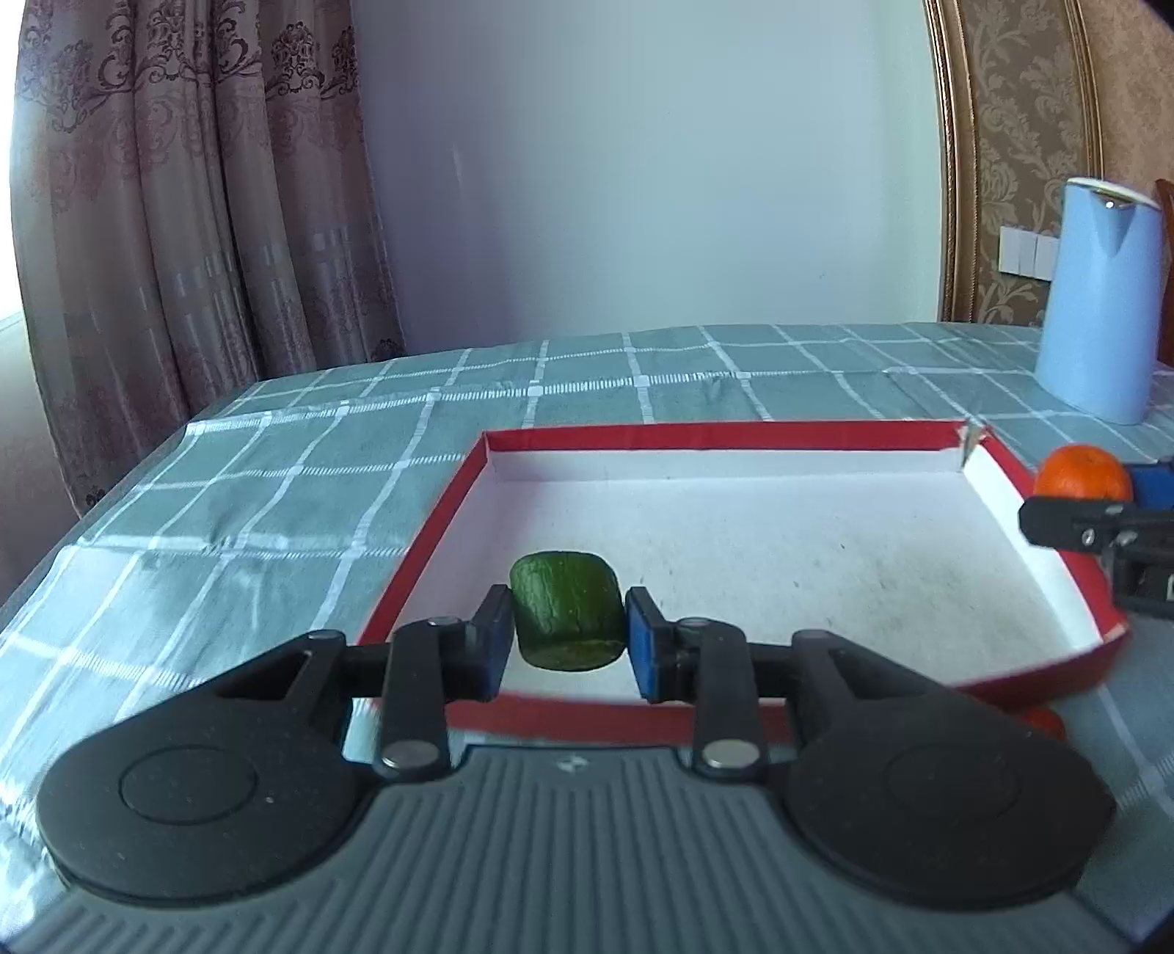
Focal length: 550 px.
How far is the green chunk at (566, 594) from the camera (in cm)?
14.3
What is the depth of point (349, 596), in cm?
26.0
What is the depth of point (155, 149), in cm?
53.7
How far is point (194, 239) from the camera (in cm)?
65.5
